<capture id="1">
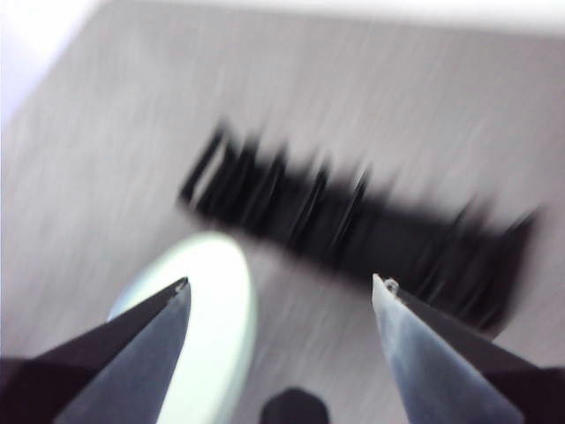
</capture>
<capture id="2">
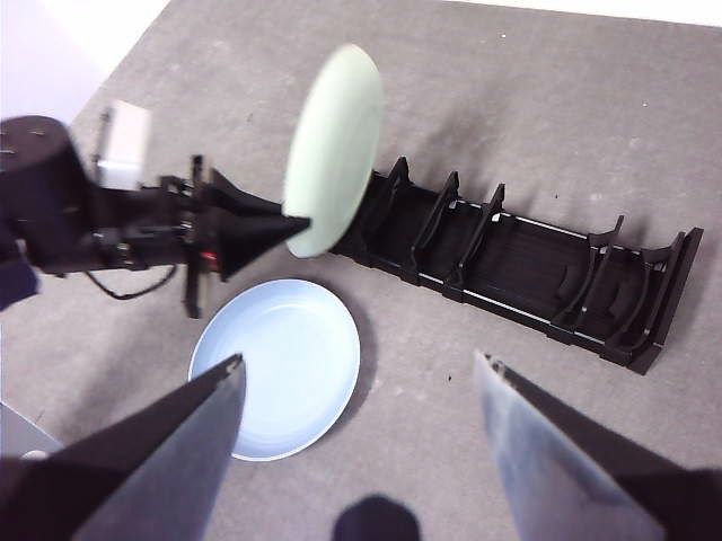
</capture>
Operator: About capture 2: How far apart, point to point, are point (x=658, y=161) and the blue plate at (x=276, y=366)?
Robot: 18.9 inches
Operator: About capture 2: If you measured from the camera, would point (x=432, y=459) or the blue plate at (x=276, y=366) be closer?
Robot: point (x=432, y=459)
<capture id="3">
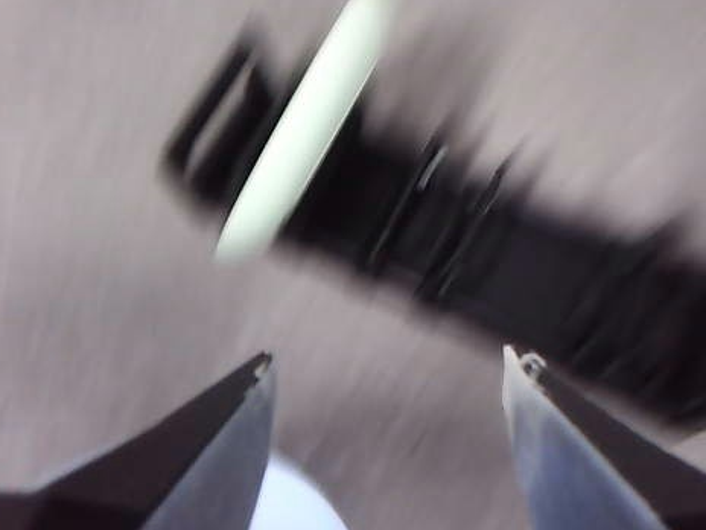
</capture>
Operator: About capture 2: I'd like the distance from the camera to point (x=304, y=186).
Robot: 17.2 inches
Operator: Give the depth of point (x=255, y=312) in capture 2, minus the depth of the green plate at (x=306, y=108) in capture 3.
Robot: 9.9 inches
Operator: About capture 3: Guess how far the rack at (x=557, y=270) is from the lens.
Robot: 19.5 inches
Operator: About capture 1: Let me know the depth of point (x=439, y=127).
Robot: 21.5 inches
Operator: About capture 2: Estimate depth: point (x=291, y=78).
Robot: 30.8 inches
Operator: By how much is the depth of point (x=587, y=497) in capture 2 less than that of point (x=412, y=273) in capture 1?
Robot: 15.0 inches
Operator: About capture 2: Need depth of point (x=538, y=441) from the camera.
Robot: 3.9 inches
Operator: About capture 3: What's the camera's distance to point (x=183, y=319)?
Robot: 20.7 inches
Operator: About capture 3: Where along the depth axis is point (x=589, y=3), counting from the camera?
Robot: 22.5 inches
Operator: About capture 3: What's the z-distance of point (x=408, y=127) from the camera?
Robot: 21.9 inches
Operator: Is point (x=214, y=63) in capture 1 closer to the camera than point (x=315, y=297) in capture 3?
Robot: no
